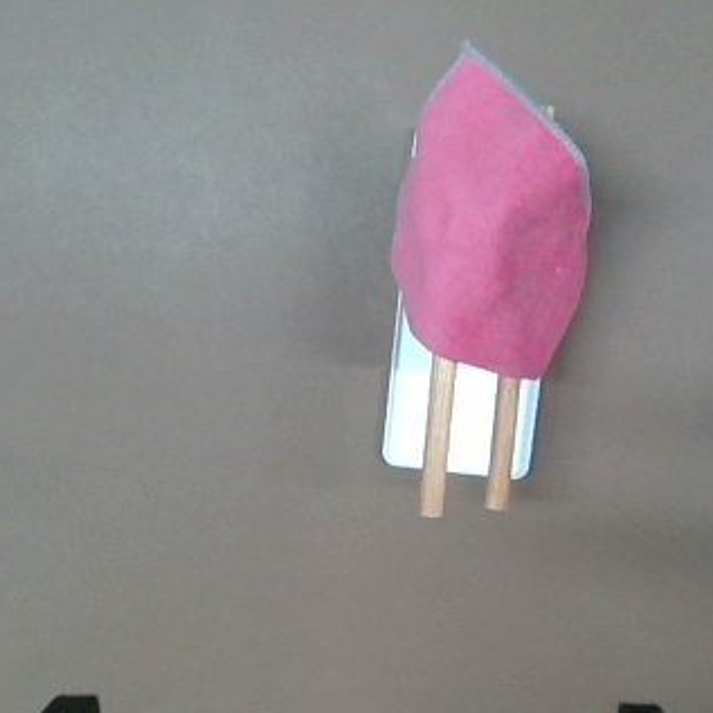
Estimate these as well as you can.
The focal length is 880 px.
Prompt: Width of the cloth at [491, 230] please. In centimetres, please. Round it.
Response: 11 centimetres wide.

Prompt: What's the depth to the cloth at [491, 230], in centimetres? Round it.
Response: I'd say 46 centimetres.

